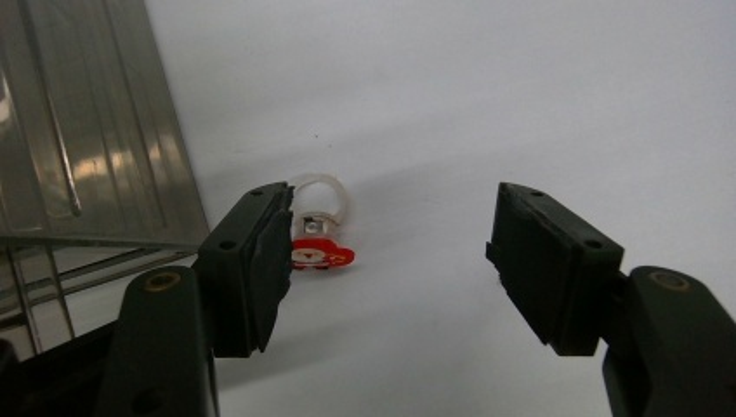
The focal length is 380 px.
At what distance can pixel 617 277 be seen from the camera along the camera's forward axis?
72 millimetres

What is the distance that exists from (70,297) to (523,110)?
17.4cm

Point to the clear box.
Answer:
[87,122]

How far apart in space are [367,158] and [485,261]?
0.187 feet

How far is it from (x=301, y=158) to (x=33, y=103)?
79 millimetres

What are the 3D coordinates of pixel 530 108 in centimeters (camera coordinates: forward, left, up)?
(14.4, -6.2, 3.8)

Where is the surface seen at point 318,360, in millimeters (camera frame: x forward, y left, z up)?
(130, 17, -52)

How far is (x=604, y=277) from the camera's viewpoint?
7.2 centimetres

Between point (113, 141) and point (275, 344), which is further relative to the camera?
point (275, 344)

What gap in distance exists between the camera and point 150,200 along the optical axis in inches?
3.71

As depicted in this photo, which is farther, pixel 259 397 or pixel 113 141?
pixel 259 397

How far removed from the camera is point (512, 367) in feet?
0.441

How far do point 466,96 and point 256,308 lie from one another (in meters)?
0.109

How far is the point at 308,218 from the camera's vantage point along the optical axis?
0.433 feet

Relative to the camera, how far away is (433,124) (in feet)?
0.460

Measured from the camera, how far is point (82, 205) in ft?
0.222

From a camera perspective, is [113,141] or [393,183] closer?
[113,141]

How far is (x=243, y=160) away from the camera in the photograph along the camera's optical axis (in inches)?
5.28
